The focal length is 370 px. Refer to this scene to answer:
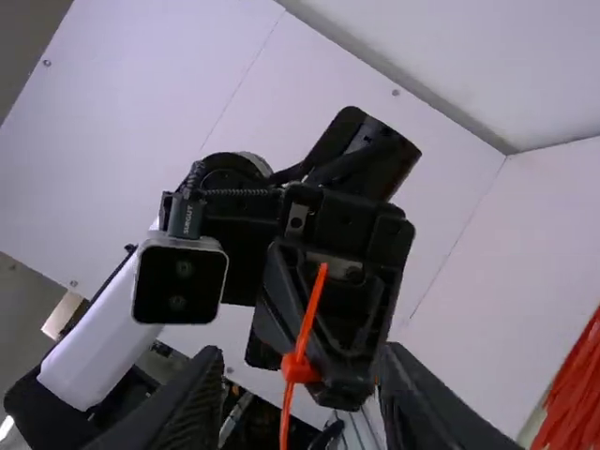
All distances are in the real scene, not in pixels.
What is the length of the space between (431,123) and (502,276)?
382mm

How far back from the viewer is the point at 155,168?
79.8 centimetres

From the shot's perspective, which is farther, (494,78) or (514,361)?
(494,78)

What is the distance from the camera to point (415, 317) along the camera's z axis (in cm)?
82.9

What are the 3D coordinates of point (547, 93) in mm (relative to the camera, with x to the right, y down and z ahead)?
(428, -237, 632)

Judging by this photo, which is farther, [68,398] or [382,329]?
[68,398]

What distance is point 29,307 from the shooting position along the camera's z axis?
3.16 metres

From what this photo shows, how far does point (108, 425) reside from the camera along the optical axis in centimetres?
30.7

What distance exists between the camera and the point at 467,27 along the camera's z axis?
602 millimetres

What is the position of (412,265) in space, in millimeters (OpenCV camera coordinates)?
(258, 84, 849)

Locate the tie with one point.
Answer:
[300, 368]

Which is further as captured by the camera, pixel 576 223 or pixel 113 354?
pixel 576 223

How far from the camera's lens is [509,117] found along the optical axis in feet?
2.49

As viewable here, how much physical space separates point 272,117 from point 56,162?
47.5 centimetres

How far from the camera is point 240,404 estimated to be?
1.68 meters

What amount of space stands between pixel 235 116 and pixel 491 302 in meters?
0.62

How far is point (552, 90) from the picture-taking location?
0.62 meters

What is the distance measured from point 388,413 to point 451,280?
2.484 feet
